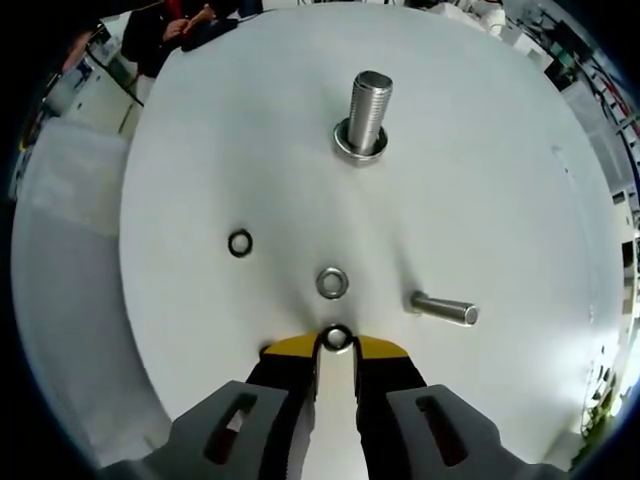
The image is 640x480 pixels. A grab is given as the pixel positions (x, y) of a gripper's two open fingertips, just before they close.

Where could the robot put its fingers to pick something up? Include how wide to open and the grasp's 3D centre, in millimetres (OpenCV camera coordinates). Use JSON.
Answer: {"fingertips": [[310, 110], [420, 131]], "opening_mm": 66, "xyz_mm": [22, -73, 105]}

